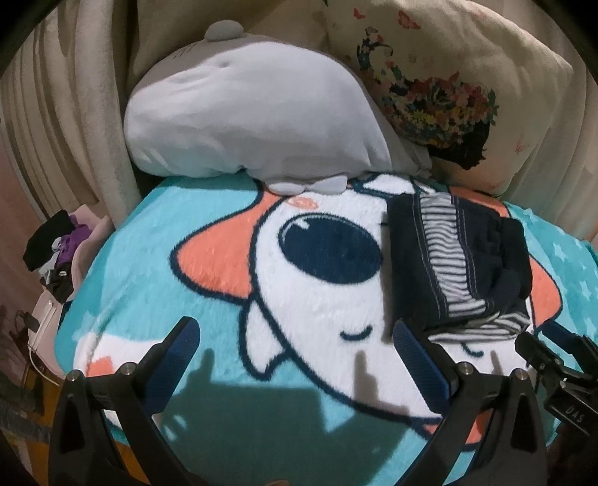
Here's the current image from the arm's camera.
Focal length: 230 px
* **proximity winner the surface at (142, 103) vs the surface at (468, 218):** the surface at (468, 218)
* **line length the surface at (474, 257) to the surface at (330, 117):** 20.2 cm
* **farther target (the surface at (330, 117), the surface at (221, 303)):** the surface at (330, 117)
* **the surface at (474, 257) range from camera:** 15.3 cm
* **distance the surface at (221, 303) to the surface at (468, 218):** 23.6 cm
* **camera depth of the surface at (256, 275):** 19.8 cm
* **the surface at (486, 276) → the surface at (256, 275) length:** 19.9 cm
